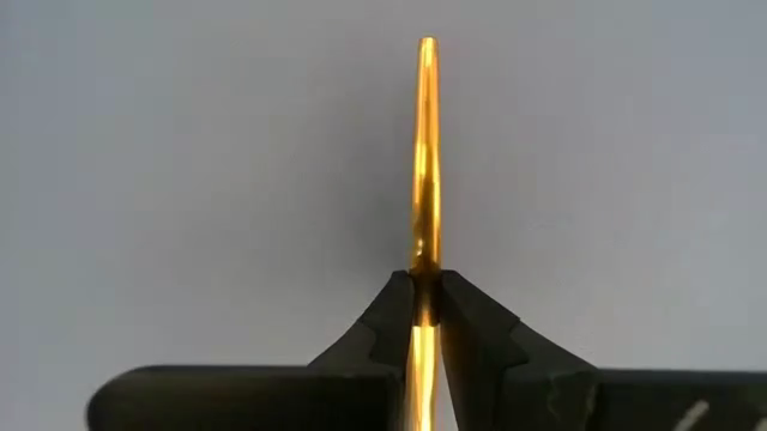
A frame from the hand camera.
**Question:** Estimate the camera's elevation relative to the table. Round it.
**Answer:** 4 in

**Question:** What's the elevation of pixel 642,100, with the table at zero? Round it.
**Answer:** 0 in

